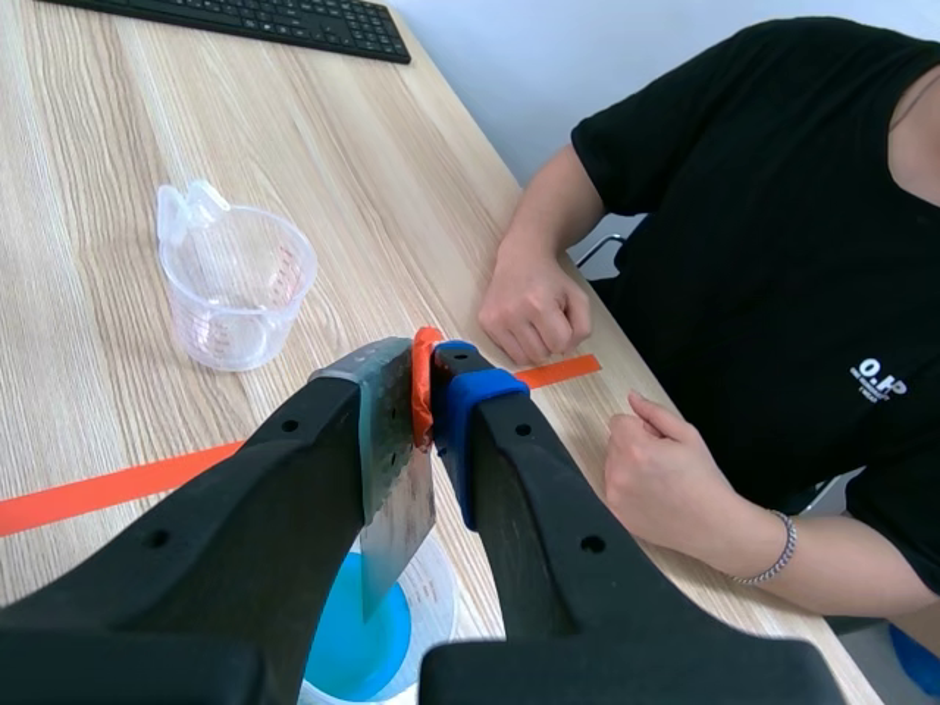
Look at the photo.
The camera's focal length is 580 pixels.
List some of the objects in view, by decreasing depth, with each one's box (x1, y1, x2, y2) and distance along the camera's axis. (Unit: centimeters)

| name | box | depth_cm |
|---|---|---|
| silver chain bracelet | [731, 510, 798, 586] | 44.7 |
| clear plastic measuring cup | [157, 181, 317, 372] | 42.5 |
| clear cup with blue liquid | [298, 533, 455, 705] | 31.8 |
| clear plastic measuring cup | [297, 530, 460, 705] | 31.6 |
| orange tape strip | [0, 355, 601, 538] | 30.9 |

